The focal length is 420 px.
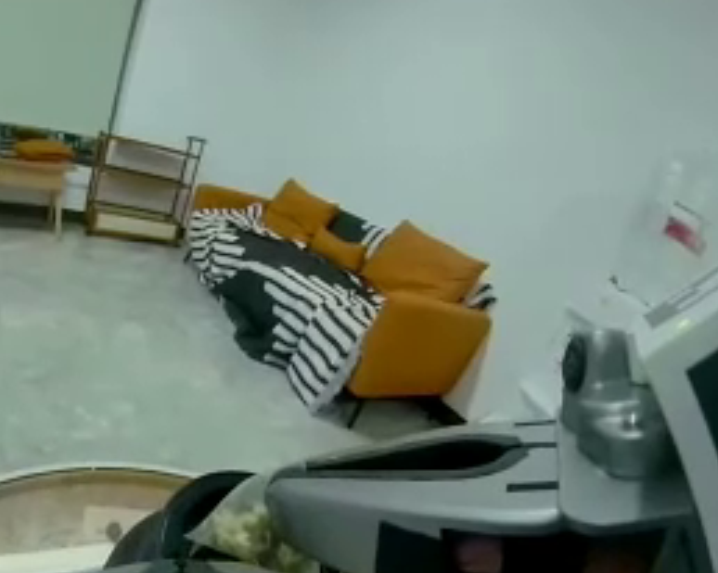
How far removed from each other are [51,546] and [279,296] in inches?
60.77

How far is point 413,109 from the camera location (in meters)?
2.265

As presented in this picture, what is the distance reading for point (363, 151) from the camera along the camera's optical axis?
246.8 cm

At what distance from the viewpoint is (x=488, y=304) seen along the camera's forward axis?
1928 millimetres

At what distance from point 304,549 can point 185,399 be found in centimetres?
128.6

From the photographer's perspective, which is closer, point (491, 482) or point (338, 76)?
point (491, 482)

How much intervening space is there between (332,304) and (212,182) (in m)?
1.944

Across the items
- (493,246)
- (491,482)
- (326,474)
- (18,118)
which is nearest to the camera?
(491,482)

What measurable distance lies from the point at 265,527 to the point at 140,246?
2778mm

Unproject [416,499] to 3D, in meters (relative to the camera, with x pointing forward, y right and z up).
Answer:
(0.118, 0.020, -0.060)

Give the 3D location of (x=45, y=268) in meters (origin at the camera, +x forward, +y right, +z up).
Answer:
(1.657, -1.473, 0.142)

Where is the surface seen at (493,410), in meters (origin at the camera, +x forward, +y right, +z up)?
(1.860, 0.595, -0.506)

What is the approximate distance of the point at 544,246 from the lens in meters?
1.791

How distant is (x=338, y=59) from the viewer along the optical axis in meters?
2.659

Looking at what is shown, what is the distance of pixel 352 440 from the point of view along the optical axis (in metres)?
1.523

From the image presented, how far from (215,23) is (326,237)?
1.763m

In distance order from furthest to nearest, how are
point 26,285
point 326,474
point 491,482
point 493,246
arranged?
point 493,246, point 26,285, point 326,474, point 491,482

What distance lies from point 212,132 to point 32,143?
4.349 feet

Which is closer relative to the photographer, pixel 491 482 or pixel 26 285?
pixel 491 482

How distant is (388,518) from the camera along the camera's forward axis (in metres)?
0.116

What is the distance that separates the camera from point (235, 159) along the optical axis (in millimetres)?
3135

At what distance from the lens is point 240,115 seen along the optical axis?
9.931 ft

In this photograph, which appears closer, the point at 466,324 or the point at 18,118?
the point at 466,324
